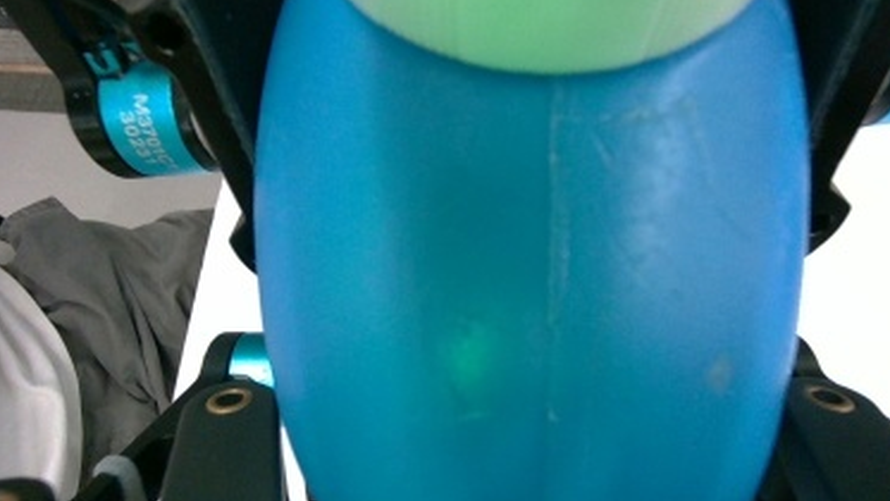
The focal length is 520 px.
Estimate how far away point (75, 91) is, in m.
0.077
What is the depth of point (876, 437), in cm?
6.6
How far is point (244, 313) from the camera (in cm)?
31.5
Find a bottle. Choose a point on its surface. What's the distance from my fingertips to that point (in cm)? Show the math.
Where the fingertips would meet: pixel (478, 313), depth ~ 11.2 cm
Bottle: pixel (533, 220), depth ~ 5.1 cm
Forward = object depth - fingertip depth = 5.1 - 11.2 = -6.1 cm
Right of the fingertips ~ 0.0 cm
Down from the fingertips ~ -1.4 cm
Straight-line distance = sqrt(forward**2 + right**2 + down**2) = sqrt((-6.1)**2 + 0.0**2 + (-1.4)**2) = 6.3 cm
